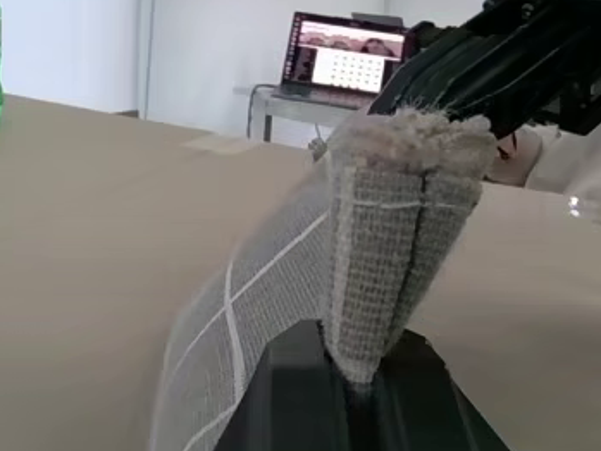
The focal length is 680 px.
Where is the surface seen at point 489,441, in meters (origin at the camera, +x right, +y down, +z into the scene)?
(0.019, 0.021, 0.067)

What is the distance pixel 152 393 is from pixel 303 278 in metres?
0.114

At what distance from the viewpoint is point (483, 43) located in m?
0.200

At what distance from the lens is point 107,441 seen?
0.205m

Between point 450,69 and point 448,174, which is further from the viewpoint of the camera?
point 450,69

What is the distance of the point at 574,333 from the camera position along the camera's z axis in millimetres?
336

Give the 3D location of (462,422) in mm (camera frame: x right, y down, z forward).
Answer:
(16, 20, 68)

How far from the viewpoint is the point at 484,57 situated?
19.5cm

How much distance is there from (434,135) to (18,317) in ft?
0.817

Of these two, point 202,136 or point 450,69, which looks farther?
point 202,136

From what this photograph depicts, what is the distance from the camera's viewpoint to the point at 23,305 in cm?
28.7

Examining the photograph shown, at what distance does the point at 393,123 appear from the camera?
7.0cm

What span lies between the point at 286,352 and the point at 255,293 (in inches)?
3.20

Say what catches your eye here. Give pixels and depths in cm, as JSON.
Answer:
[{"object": "folded fabric", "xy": [396, 228], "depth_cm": 6.9}]

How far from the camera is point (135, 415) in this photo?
0.220 meters

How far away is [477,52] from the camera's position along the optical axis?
0.197 m

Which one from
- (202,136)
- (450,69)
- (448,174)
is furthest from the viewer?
(202,136)

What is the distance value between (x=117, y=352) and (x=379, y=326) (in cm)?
20.5
